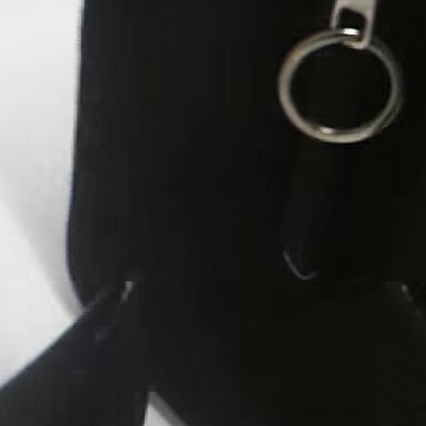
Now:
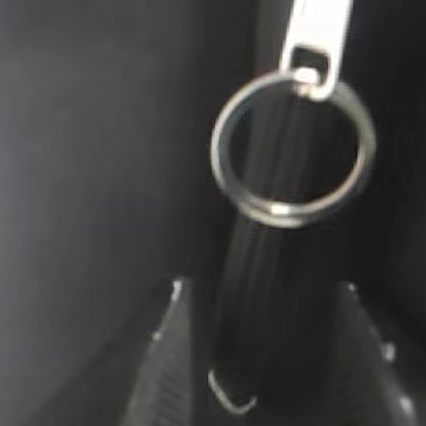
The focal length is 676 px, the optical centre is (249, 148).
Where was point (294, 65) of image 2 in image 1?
[340, 24]
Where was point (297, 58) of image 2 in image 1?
[343, 18]
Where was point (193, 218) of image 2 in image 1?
[271, 136]
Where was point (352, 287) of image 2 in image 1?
on the gripper
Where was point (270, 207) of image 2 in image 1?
[320, 131]
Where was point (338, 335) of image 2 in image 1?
on the gripper
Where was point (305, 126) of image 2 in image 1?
[346, 70]
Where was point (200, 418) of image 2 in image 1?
[275, 281]
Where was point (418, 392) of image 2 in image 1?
on the gripper
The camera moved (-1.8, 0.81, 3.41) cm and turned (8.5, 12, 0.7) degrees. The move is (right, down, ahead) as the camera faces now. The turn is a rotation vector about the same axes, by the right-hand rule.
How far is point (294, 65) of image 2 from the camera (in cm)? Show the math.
Match in image 1: (340, 24)
Lens distortion: small
With the camera's turn undone = (340, 24) rotated by (-8.5, -12, -0.7) degrees = (196, 126)
Parallax in x = 196 - 294 = -98 px
Pixels from centre = 196 - 249 = -53 px
Depth = (focal length × move right - pixels from centre × move ahead) / parallax = (676 × (-1.8) - (-53) × 3.41) / (-98) = (-1216.8 - (-180.73)) / (-98) = -1036.07 / (-98) = 10.6 cm
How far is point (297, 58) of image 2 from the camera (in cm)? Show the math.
Match in image 1: (343, 18)
Lens distortion: small
With the camera's turn undone = (343, 18) rotated by (-8.5, -12, -0.7) degrees = (199, 120)
Parallax in x = 199 - 297 = -98 px
Pixels from centre = 199 - 249 = -50 px
Depth = (focal length × move right - pixels from centre × move ahead) / parallax = (676 × (-1.8) - (-50) × 3.41) / (-98) = (-1216.8 - (-170.5)) / (-98) = -1046.3 / (-98) = 10.7 cm
